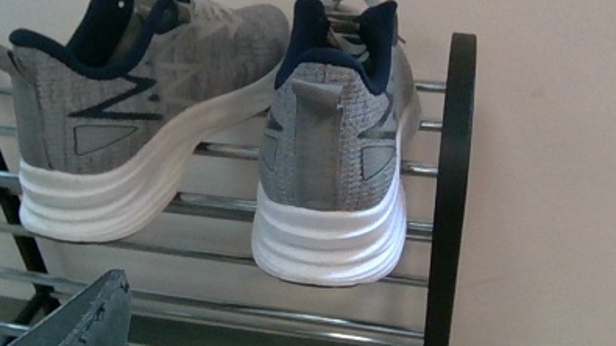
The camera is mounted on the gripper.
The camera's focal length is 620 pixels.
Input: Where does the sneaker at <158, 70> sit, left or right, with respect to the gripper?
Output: left
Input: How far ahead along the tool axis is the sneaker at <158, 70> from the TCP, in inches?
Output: 9.6
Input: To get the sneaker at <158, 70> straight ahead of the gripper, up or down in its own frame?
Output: down
